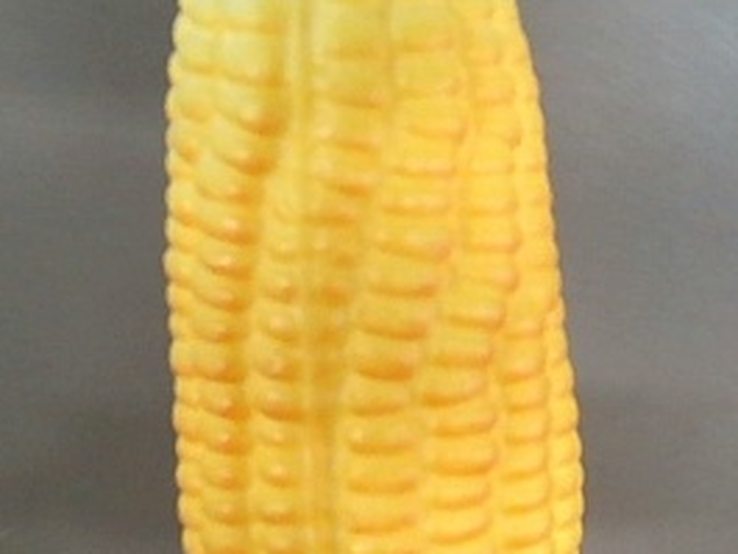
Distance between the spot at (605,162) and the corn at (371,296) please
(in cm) approximately 11 cm
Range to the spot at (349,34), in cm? approximately 11 cm
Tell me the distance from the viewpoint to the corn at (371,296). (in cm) approximately 11 cm
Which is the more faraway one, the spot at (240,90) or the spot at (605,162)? the spot at (605,162)
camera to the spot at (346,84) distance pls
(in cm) approximately 11 cm
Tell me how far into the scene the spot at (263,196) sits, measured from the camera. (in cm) approximately 11 cm
